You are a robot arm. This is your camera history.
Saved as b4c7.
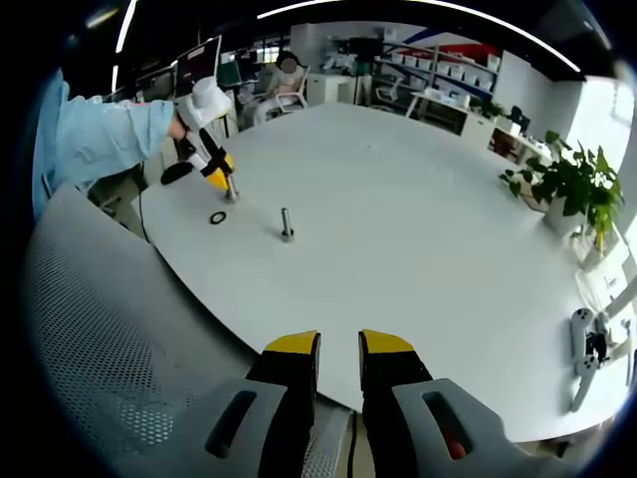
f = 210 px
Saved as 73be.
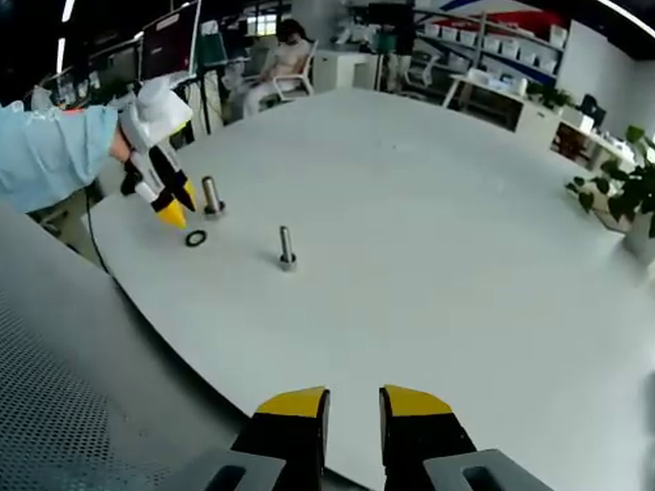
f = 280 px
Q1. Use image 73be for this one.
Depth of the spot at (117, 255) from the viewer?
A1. 0.359 m

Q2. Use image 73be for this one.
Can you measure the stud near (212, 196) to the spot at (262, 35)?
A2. 4.428 m

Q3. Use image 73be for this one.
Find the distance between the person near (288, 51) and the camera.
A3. 2.074 m

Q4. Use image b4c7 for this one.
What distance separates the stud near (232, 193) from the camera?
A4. 0.383 m

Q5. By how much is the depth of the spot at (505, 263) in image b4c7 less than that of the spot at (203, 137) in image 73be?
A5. 0.383 m

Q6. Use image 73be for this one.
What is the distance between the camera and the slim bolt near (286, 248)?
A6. 0.313 m

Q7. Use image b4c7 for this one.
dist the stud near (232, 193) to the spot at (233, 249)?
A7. 0.134 m

